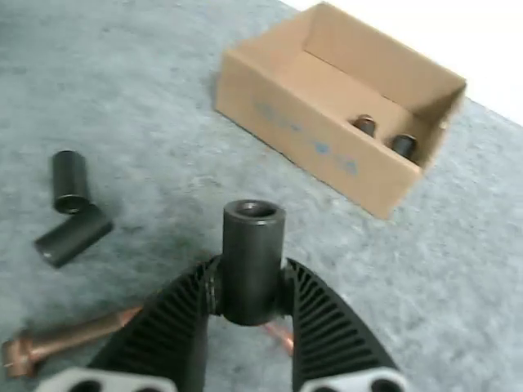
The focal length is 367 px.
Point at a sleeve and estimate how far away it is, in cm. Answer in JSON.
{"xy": [253, 259], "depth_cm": 10.8}
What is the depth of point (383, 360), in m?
0.082
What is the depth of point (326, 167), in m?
0.257
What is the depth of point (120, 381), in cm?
7.0
